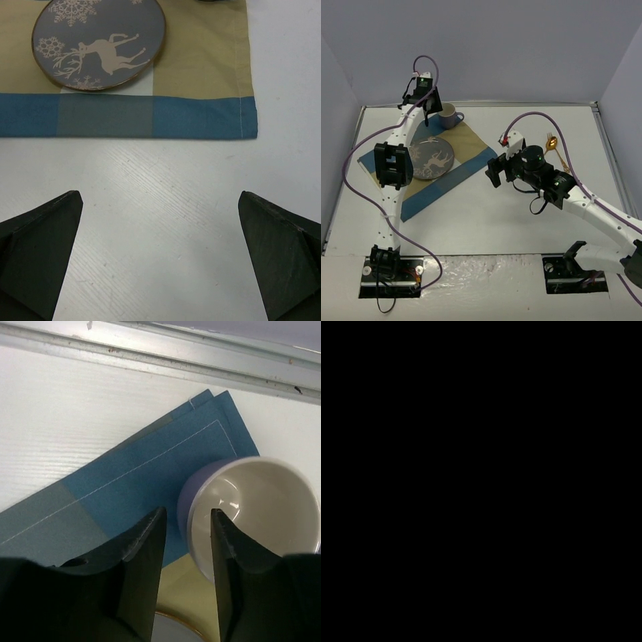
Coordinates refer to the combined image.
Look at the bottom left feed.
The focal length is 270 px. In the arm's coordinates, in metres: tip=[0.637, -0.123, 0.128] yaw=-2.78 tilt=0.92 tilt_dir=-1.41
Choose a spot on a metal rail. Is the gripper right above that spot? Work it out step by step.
Metal rail: pixel (255, 366)
Where the gripper would land: (188, 513)
Error right in the image ≈ 0.085 m
Error up in the image ≈ 0.130 m
Image right, in the arm's axes = (cos(yaw), sin(yaw)) = (cos(-2.78), sin(-2.78)) = (-0.935, -0.354)
Image up, in the arm's axes = (-sin(yaw), cos(yaw)) = (0.354, -0.935)
Move = error right × image right + error up × image up = 0.085 × (-0.935, -0.354) + 0.130 × (0.354, -0.935) = (-0.033, -0.152) m
New position = tip + move = (0.637, -0.123) + (-0.033, -0.152) = (0.604, -0.275) m
Distance to move = √((-0.033)² + (-0.152)²) = 0.156 m
Lined up (within 0.02 m)? 0.156 ≥ 0.02, so no
